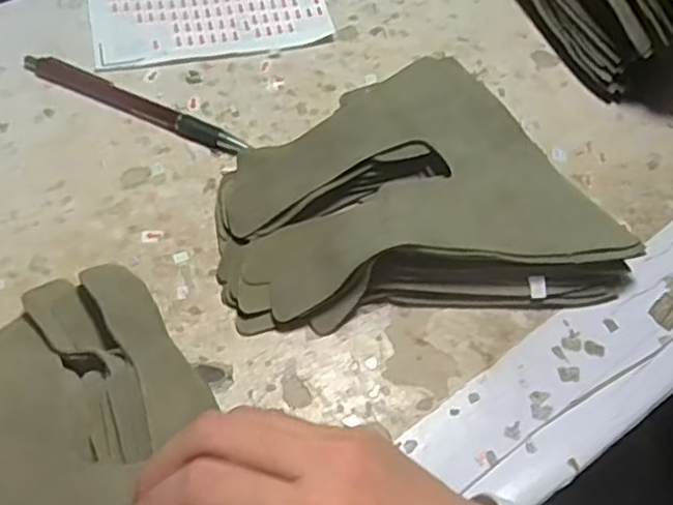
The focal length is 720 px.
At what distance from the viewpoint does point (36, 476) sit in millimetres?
256

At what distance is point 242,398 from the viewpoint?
0.339 meters

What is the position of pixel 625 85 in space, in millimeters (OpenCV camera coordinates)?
(172, -100, 428)

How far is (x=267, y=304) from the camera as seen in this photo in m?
0.354

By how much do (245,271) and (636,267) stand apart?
0.686 ft

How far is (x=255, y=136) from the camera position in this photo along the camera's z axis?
41.5 centimetres

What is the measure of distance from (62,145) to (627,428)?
33.1 centimetres

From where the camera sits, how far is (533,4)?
456 mm

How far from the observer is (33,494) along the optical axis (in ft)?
0.828

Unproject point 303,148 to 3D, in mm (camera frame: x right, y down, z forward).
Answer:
(-17, -54, 373)

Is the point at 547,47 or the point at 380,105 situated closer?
the point at 380,105

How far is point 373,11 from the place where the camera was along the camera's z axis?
46.4cm

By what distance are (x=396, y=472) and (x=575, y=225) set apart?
6.65 inches

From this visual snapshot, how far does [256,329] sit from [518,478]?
0.142m

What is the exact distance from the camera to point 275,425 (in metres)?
0.251

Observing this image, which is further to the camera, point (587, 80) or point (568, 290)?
point (587, 80)

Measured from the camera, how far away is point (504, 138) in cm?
38.0

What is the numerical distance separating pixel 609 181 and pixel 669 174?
38 millimetres

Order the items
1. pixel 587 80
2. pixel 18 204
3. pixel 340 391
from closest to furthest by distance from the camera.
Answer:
1. pixel 340 391
2. pixel 18 204
3. pixel 587 80

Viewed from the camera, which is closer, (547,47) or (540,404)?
(540,404)

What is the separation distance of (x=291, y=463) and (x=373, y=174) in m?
0.186

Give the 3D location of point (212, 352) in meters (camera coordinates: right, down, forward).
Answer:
(-0.060, 0.049, 0.350)

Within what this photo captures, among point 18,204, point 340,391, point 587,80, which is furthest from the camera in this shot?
point 587,80
